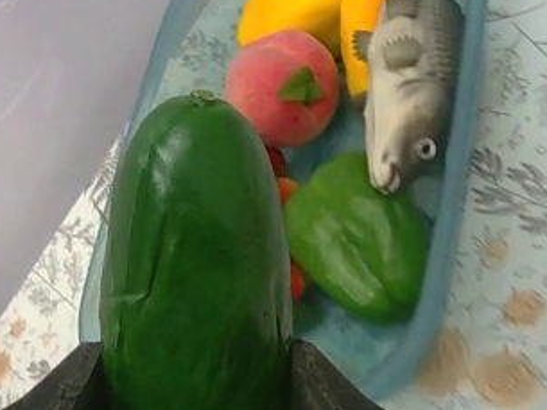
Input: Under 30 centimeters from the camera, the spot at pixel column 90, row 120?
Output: No
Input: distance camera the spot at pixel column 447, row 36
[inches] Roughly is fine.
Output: Around 15 inches
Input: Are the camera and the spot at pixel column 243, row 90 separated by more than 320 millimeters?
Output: Yes
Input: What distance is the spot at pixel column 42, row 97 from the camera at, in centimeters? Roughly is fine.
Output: Around 63 centimeters
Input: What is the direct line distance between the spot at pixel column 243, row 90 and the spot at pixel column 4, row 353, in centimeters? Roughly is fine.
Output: Around 35 centimeters
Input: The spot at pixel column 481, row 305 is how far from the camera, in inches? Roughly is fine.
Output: Around 15 inches
